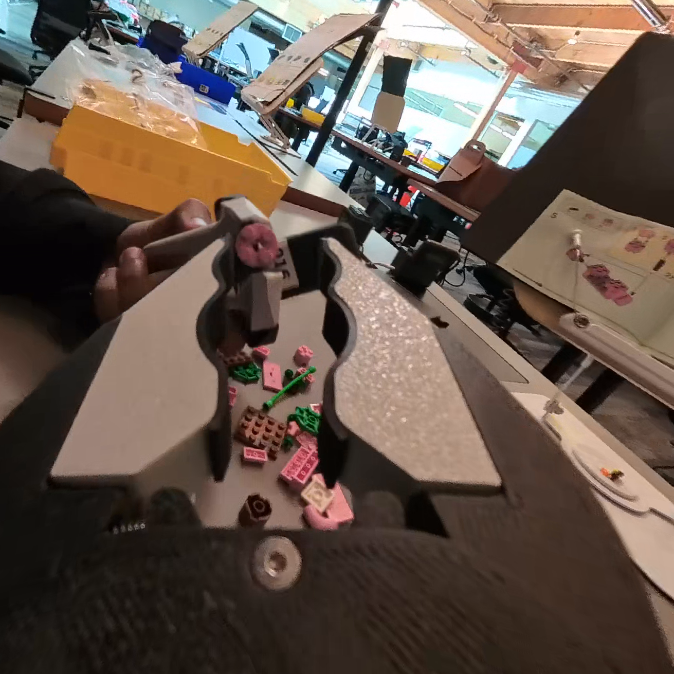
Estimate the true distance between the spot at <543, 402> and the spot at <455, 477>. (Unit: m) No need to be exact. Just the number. 0.58
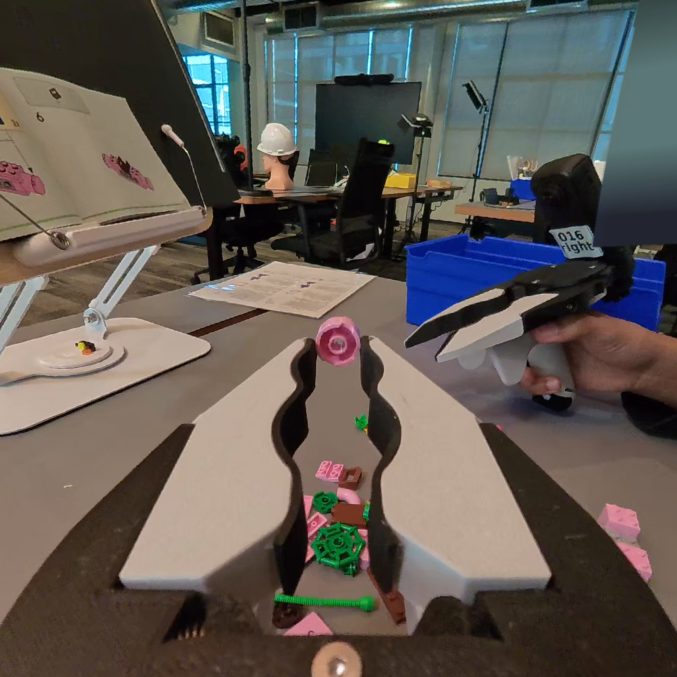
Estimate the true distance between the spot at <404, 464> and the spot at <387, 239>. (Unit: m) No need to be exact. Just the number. 4.60
